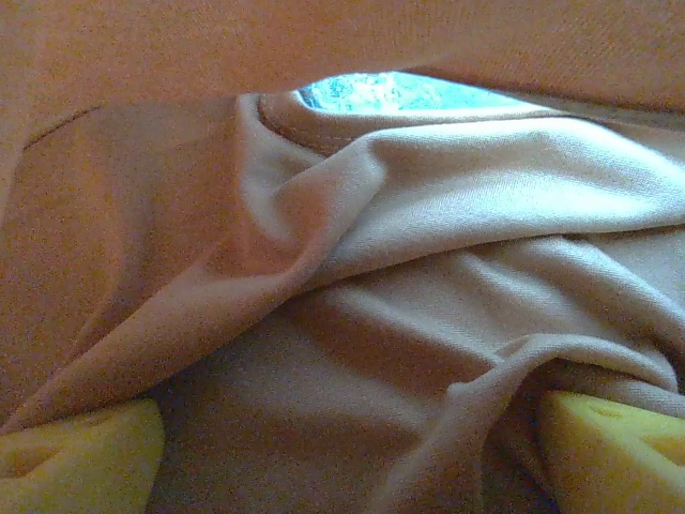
Tell me whether the fabric @ (346,300) is above or below the gripper axis in the wrist view, and how far. Use centimetres.
Answer: up by 2.0
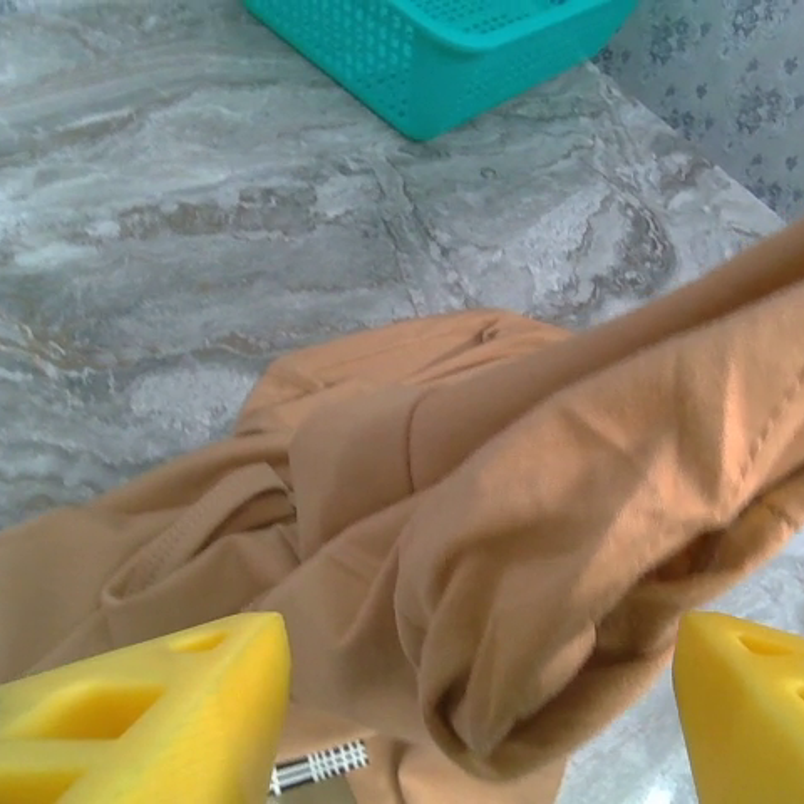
Tell me whether the basket @ (427,62) is above or below the gripper axis in the wrist view, and how far. Use centimetres.
Answer: up by 8.8
